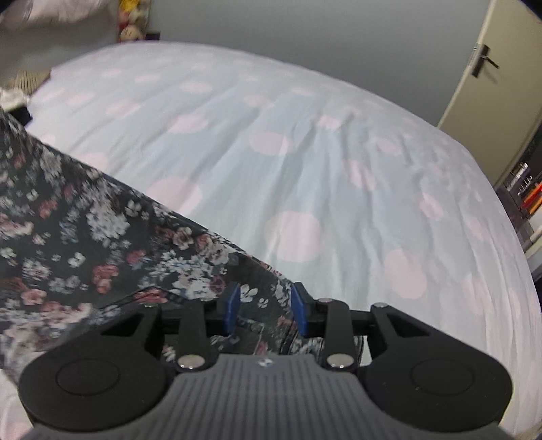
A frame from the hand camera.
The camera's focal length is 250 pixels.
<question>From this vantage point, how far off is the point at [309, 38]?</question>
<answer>That's 126.4 cm.</answer>
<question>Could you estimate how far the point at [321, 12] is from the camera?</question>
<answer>Looks like 111.8 cm.</answer>
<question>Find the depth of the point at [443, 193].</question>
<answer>The depth is 39.5 cm.</answer>
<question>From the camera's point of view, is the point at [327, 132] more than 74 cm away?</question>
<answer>no</answer>
